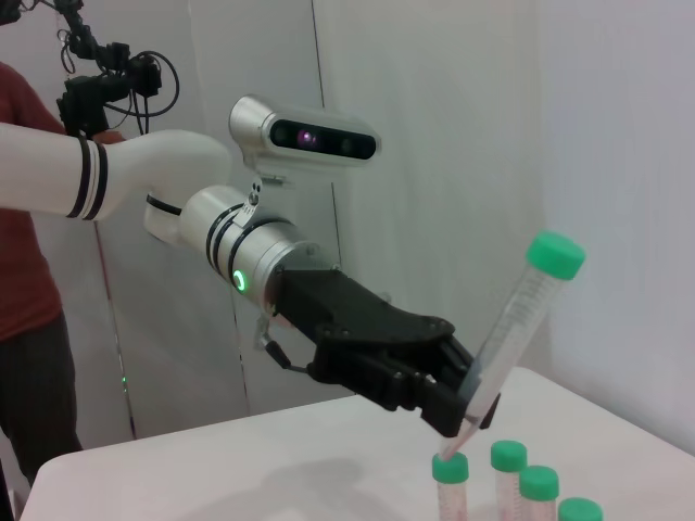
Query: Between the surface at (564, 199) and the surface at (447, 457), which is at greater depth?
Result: The surface at (564, 199)
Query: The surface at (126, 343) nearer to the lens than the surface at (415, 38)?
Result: No
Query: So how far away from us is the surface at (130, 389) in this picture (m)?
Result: 1.799 m
